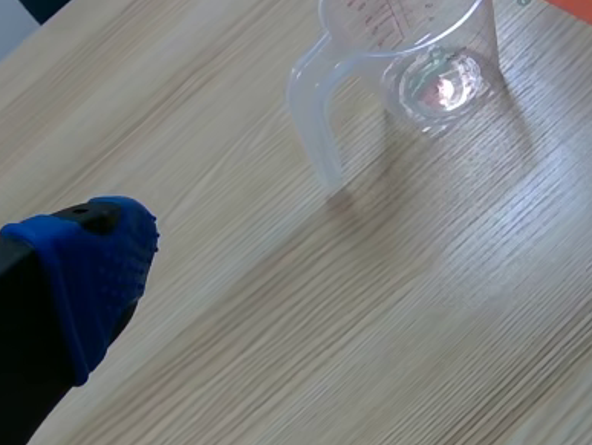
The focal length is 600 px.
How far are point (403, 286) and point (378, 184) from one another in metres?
0.067

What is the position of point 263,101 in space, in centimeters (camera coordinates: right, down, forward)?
(-2.2, -8.6, 42.7)

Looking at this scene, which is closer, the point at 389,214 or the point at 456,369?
the point at 456,369

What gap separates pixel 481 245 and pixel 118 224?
0.246 m

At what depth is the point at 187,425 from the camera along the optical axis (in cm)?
34.3

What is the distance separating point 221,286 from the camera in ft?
1.226

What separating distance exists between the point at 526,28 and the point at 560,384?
0.706 ft

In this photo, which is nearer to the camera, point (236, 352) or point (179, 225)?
point (236, 352)

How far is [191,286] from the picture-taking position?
0.383m

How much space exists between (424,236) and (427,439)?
10.6 centimetres

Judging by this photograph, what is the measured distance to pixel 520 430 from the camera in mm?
267

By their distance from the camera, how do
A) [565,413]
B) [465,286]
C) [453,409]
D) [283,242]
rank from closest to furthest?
1. [565,413]
2. [453,409]
3. [465,286]
4. [283,242]

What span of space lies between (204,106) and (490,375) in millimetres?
282

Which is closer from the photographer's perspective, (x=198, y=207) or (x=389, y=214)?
(x=389, y=214)

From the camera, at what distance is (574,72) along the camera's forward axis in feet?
1.081

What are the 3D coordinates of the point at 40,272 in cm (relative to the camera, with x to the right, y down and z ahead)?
(-3.6, 0.7, 8.8)

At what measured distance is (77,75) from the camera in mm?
537

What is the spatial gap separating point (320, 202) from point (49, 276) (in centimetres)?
28.5

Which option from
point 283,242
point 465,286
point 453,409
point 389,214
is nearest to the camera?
point 453,409

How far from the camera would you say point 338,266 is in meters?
0.344

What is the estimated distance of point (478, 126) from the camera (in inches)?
13.48

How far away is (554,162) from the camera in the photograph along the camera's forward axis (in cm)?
31.3

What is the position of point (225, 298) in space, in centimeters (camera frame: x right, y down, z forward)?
(-4.2, 4.6, 36.8)
